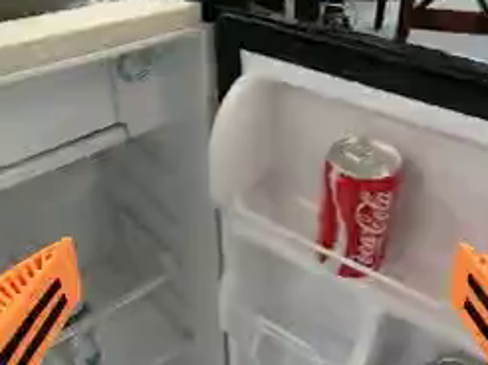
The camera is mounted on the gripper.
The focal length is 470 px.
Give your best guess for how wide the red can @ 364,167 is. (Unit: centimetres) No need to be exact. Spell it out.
five centimetres
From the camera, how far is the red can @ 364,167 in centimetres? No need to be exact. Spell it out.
thirty-four centimetres
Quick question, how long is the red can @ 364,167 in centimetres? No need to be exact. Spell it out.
nine centimetres
